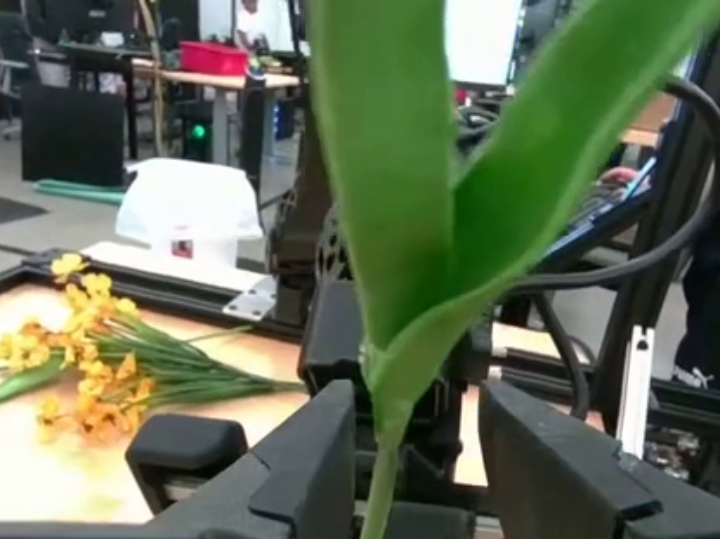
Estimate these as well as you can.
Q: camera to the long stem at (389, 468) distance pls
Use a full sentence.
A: The estimated depth of the long stem at (389, 468) from the camera is 11.6cm.
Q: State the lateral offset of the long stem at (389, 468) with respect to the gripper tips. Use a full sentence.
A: In the left-right direction, the long stem at (389, 468) is displaced from the claw by 0.5cm to the left.
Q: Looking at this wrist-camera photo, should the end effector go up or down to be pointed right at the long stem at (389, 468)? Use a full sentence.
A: To point straight at the long stem at (389, 468), the robot's hand shifts in its camera picture down.
